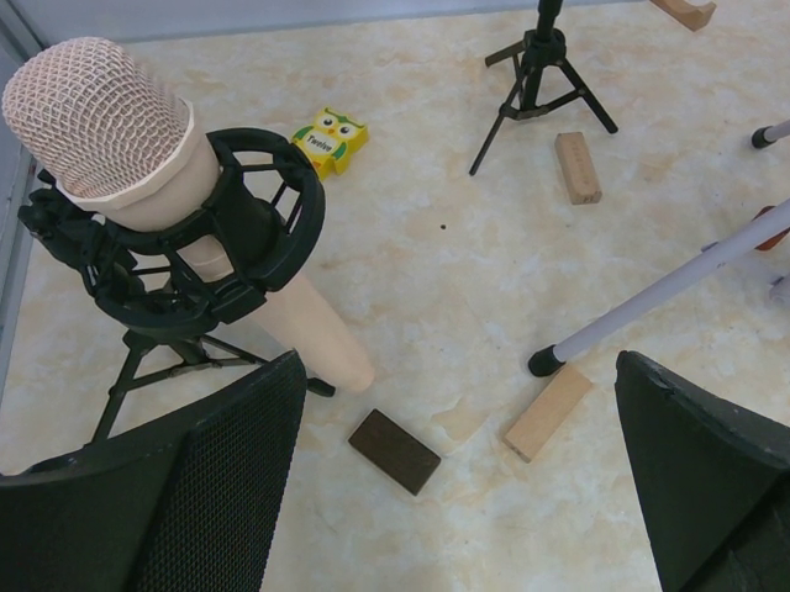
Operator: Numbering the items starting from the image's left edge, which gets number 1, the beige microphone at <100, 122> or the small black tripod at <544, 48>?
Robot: The beige microphone
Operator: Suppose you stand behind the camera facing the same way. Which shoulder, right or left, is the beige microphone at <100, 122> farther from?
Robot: Right
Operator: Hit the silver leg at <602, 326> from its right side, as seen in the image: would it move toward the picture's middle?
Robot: Yes
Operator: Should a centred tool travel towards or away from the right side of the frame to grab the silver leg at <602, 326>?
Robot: Towards
